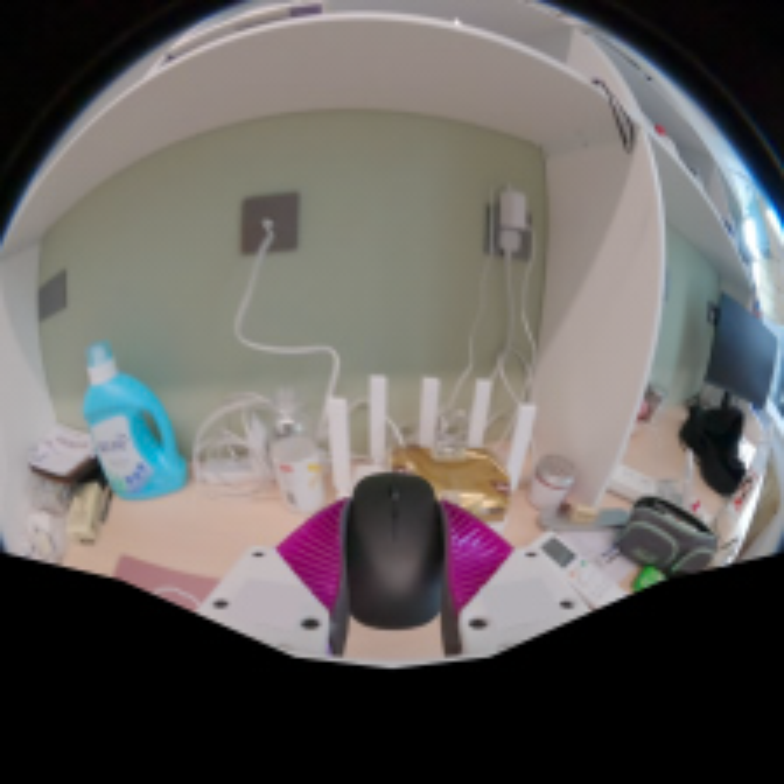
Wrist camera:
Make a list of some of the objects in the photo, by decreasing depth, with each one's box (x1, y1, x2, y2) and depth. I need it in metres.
1. white remote control: [609, 466, 658, 500], 0.415 m
2. white jar: [528, 455, 574, 511], 0.394 m
3. white power adapter: [497, 186, 528, 256], 0.388 m
4. gold foil bag: [392, 444, 511, 522], 0.358 m
5. white remote control: [528, 532, 626, 609], 0.277 m

